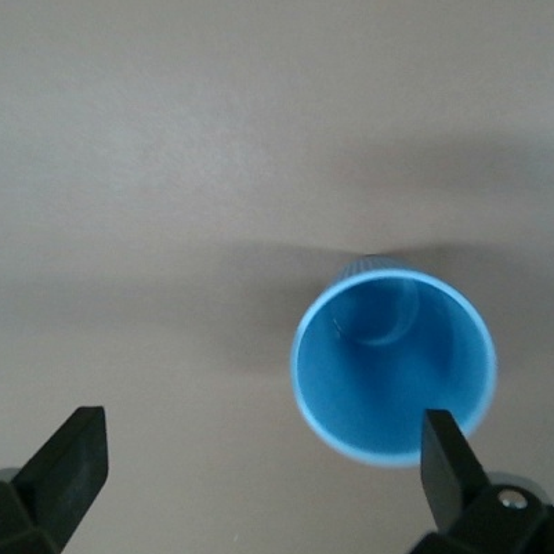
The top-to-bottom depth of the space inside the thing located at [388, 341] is 10.4 cm.
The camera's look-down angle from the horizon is 76°.
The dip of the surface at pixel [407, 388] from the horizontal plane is 84°.
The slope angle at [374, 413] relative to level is 87°.
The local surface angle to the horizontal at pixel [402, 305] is 2°.
